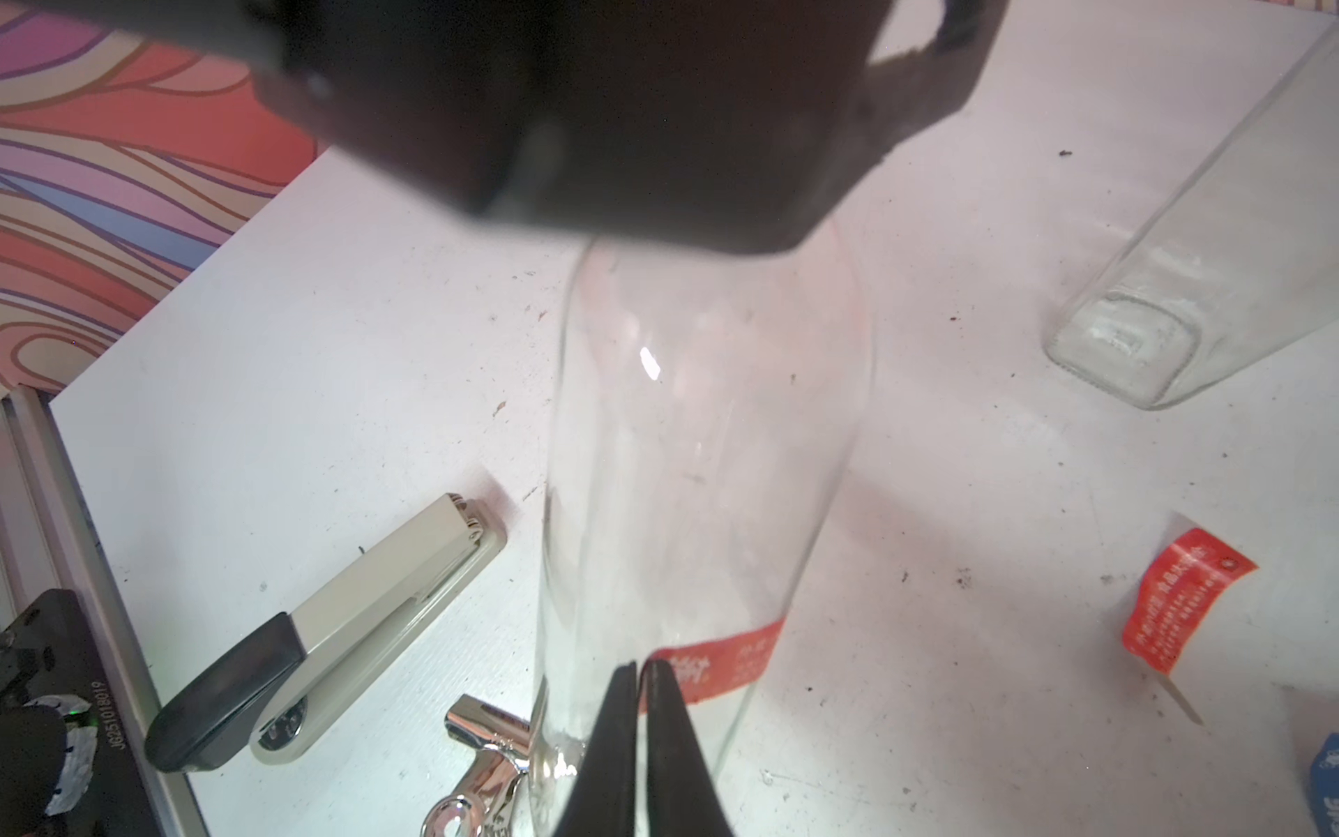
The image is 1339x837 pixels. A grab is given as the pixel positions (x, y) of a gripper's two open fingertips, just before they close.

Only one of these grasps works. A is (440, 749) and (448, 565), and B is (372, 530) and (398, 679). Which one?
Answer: B

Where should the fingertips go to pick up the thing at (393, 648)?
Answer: [[325, 569], [372, 693]]

